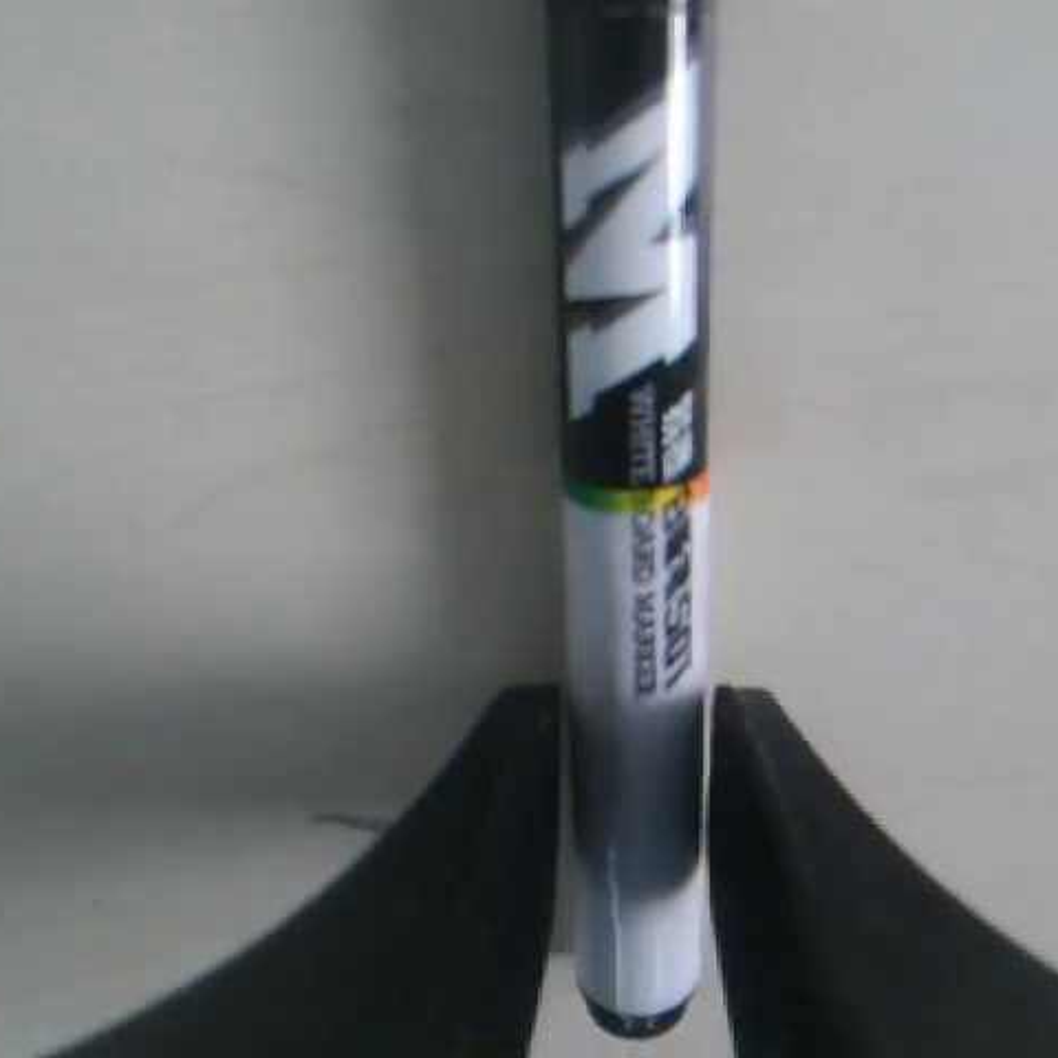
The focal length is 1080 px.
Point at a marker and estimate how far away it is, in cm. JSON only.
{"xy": [635, 549], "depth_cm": 9.8}
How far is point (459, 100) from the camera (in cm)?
10.2
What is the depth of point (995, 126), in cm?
10.6
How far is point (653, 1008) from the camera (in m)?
0.115
